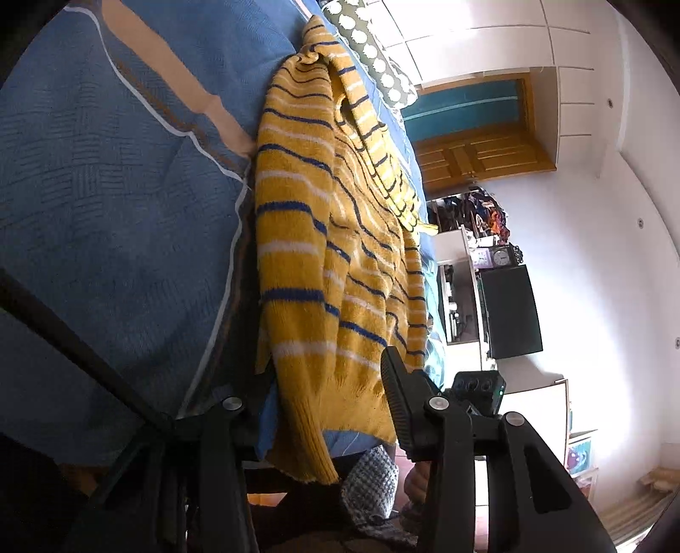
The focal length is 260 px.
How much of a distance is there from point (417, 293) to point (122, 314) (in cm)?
35.7

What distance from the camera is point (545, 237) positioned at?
6.276 feet

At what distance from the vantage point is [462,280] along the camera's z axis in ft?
6.014

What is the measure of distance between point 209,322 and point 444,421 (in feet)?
0.287

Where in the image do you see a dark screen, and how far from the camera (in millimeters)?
(510, 311), 1735 millimeters

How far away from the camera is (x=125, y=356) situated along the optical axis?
0.190 ft

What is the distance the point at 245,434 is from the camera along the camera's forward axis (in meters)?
0.063

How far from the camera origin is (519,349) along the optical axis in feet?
5.195

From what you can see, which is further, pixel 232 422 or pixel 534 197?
pixel 534 197

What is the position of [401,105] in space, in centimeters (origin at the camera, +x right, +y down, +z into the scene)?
(18.8, -52.9, 62.0)

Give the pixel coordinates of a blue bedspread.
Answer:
[106, 192]

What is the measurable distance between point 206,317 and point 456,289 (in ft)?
6.589

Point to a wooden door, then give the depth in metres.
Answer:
(480, 158), 2.482 metres

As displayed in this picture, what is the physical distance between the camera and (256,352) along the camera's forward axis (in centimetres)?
11.1

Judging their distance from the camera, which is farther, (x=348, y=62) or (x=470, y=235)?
(x=470, y=235)

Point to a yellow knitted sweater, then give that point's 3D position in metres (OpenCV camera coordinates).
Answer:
(306, 213), at (-0.015, -0.035, 0.121)

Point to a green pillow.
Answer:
(370,43)

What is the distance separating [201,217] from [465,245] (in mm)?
2044

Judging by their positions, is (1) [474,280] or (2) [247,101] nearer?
(2) [247,101]

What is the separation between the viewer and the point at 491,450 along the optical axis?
58 millimetres

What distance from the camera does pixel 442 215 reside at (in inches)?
92.48

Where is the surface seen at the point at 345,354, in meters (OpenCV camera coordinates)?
(0.005, 0.045, 0.165)
